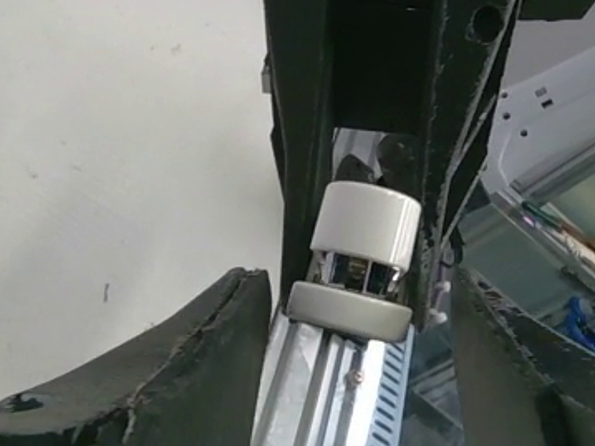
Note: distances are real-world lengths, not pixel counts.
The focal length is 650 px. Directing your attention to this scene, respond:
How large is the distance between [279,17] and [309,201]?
4.8 centimetres

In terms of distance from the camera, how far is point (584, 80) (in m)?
0.440

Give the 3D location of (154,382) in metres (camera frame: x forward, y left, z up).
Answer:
(0.085, 0.018, -0.020)

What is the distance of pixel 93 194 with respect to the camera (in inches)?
17.18

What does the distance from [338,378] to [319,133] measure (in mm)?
349

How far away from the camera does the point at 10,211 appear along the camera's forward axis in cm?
39.6

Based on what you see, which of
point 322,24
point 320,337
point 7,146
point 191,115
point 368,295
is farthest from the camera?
point 191,115

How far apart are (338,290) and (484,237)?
75.0 centimetres

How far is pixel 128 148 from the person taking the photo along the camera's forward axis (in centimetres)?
47.6

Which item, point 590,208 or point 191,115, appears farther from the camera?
point 590,208

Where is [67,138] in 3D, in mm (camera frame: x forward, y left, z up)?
(447, 153, 57)

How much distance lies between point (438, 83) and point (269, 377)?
32.9 centimetres

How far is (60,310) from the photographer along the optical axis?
0.384 metres

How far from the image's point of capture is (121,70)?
510 millimetres

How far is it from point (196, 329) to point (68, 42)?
441 mm

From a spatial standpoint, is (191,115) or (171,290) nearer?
(171,290)

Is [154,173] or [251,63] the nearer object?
[154,173]

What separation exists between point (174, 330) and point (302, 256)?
6.6 cm

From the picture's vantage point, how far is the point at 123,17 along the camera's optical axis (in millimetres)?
543

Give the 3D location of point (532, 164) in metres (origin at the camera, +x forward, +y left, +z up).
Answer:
(0.464, -0.173, 0.043)

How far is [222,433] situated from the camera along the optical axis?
0.111m

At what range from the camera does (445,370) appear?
569 mm

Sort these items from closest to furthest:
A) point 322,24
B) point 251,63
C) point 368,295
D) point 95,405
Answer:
1. point 95,405
2. point 368,295
3. point 322,24
4. point 251,63
